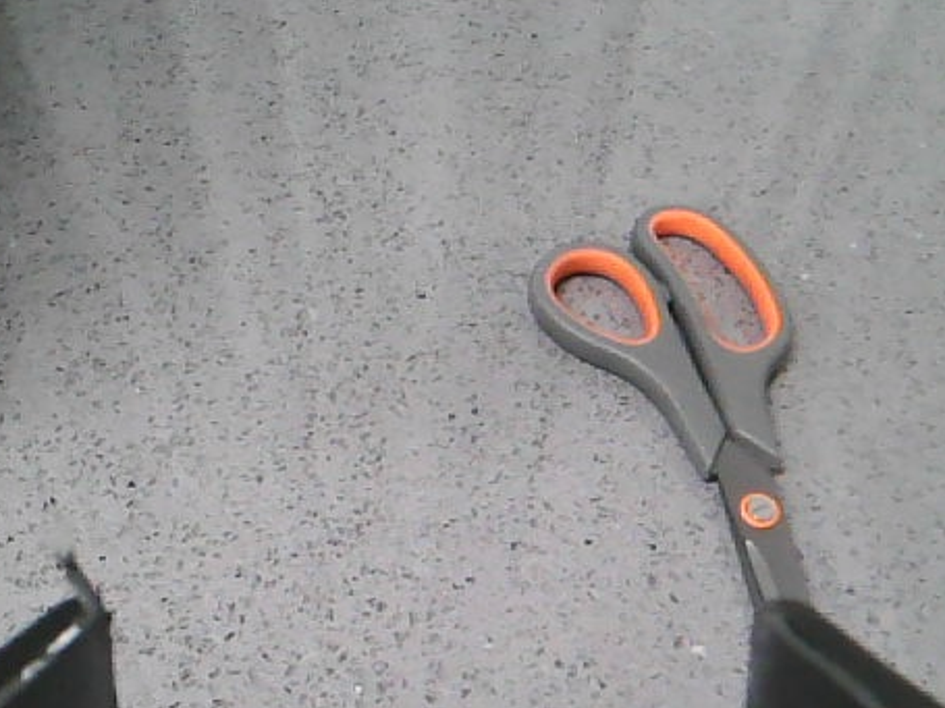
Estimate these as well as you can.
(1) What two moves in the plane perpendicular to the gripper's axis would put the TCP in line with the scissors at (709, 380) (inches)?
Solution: To center the scissors at (709, 380) on the tool axis, the gripper moves 3.2 in to the right and 1.4 in down.
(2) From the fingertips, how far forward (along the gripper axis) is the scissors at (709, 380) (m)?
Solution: That'd be 0.190 m.
